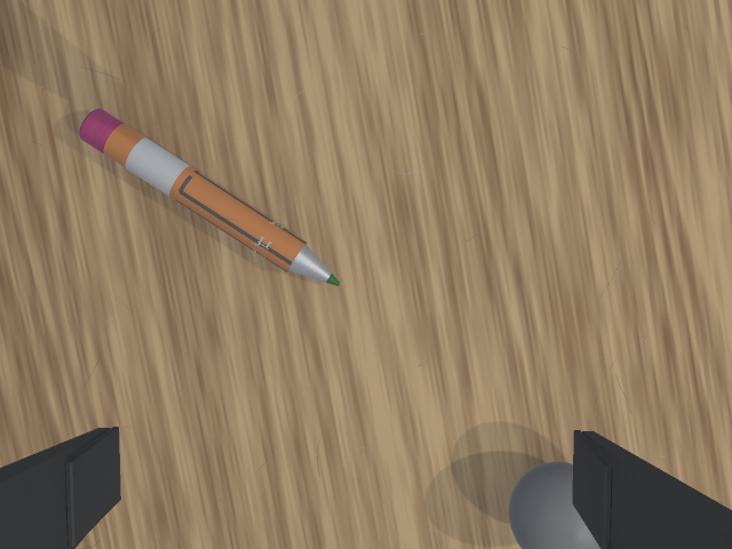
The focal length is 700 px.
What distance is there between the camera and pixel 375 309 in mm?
326

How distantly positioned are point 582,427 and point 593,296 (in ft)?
0.203

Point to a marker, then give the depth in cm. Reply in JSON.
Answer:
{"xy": [201, 196], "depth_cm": 30.8}

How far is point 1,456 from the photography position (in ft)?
1.100

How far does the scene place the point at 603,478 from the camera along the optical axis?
0.125 meters

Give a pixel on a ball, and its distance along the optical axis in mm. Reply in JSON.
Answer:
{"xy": [548, 510], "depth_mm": 289}

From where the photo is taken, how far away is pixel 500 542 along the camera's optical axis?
0.333 meters

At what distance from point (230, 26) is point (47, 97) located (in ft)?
0.295

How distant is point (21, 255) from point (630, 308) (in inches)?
11.20

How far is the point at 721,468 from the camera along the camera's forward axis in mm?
328

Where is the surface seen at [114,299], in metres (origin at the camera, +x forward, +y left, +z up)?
(0.329, 0.117, -0.011)

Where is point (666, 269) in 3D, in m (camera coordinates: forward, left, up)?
(0.322, -0.140, 0.002)

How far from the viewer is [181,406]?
1.088ft

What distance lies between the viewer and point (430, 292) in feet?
1.067

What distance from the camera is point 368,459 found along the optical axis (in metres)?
0.331
